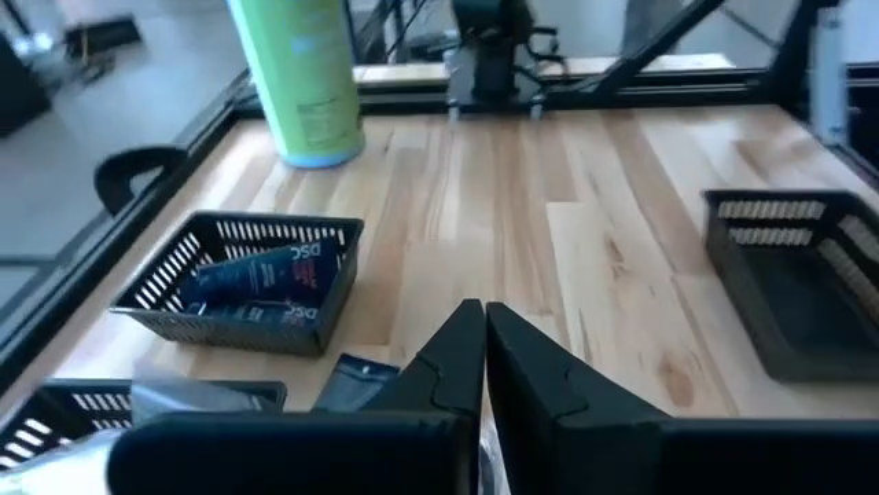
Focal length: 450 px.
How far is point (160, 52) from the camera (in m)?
3.690
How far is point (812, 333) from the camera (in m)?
0.307
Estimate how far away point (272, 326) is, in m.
0.289
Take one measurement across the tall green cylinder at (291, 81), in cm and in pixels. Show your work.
True size ≈ 9.9 cm
Opposite edges: (257, 87), (351, 71)
Size in pixels = √((351 - 257)² + (87 - 71)²) = 95 px
